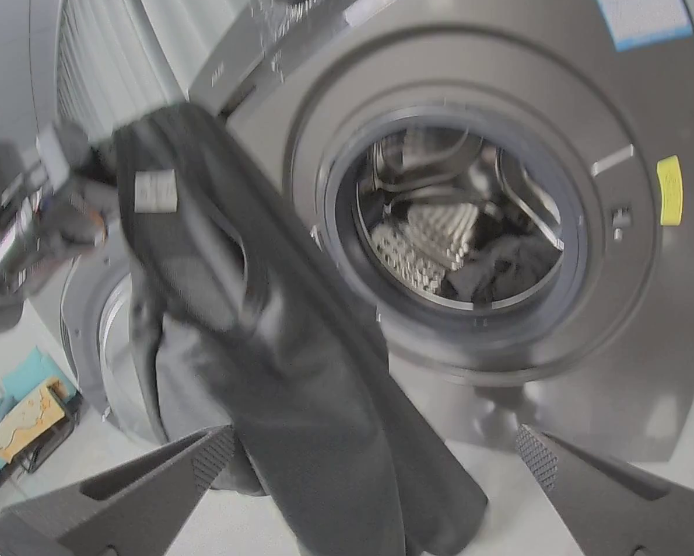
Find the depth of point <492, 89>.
Somewhere near 22 cm.
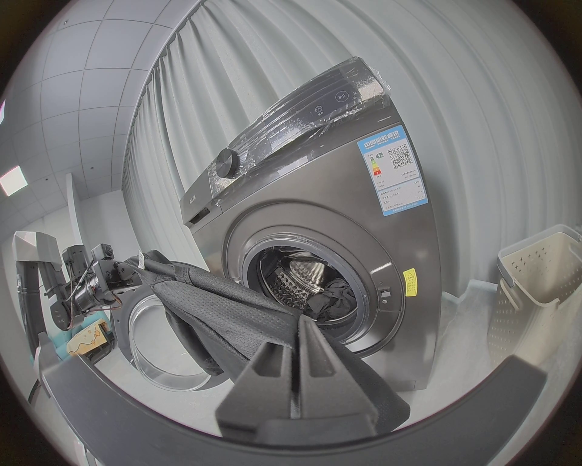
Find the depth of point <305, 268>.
Somewhere near 70 cm.
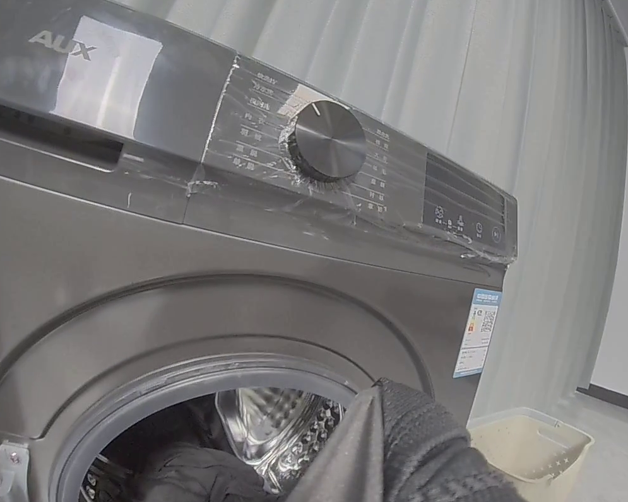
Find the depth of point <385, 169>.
Somewhere near 27 cm.
